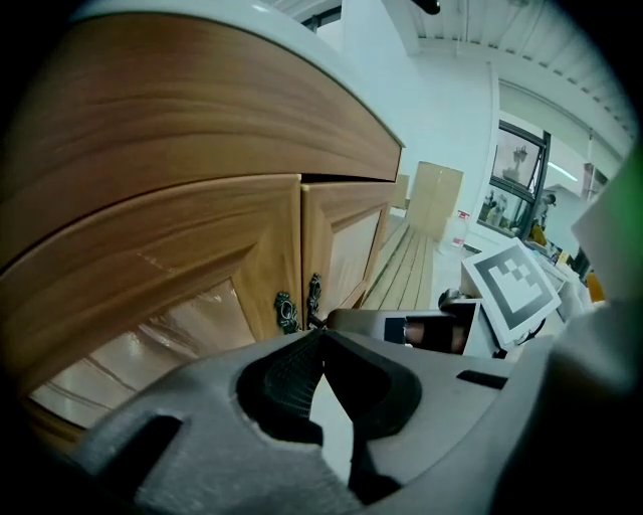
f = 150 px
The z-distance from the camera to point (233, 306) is 85 mm.
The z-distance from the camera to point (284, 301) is 118 mm.
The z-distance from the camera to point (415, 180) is 1780 mm.
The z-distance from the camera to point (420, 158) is 1634 mm.
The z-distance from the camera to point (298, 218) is 102 mm.
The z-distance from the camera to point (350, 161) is 126 mm.
